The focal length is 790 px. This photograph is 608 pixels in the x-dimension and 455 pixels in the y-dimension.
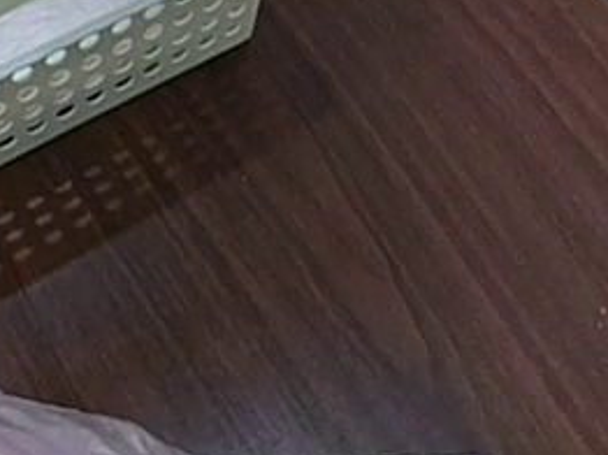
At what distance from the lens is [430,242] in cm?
36.4

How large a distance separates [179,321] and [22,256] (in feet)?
0.247

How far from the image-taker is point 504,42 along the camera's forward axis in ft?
1.358

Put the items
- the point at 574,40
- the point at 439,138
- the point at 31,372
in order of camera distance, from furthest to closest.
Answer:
1. the point at 574,40
2. the point at 439,138
3. the point at 31,372

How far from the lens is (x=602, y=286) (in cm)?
37.1

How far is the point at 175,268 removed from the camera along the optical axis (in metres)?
0.339

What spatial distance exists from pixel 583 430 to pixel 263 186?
0.187 m

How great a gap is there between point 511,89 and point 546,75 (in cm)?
2.5

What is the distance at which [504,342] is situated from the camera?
13.86 inches

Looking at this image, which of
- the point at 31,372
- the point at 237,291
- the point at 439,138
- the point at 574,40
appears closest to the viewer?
the point at 31,372

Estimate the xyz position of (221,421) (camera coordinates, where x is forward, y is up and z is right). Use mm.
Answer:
(319, -80, -33)

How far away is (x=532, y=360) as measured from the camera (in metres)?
0.351

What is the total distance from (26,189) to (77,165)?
0.026 meters

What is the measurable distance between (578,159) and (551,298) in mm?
79

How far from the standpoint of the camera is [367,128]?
0.379 m

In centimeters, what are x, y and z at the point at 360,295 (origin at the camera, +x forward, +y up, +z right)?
(34.9, -3.0, 2.5)

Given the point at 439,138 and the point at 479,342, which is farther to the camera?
the point at 439,138

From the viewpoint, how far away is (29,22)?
310 millimetres

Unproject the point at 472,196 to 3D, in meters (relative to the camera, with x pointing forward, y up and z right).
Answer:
(0.376, 0.015, 0.081)

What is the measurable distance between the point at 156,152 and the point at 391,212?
11.2cm

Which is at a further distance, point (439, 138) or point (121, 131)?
point (439, 138)

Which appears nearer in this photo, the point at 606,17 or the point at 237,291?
the point at 237,291

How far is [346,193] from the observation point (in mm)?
366
